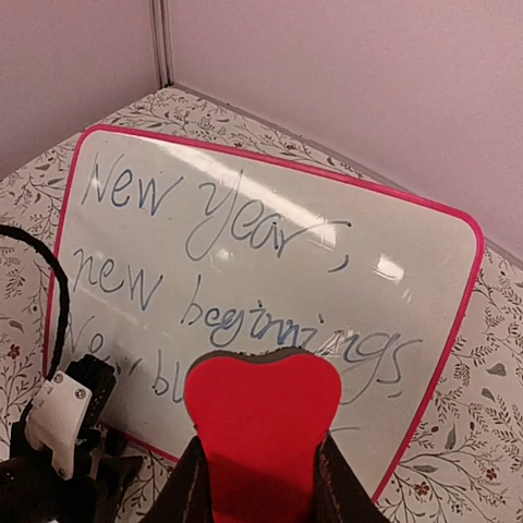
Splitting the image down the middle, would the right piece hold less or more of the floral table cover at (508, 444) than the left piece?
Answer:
more
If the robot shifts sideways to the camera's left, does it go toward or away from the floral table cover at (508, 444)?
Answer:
away from
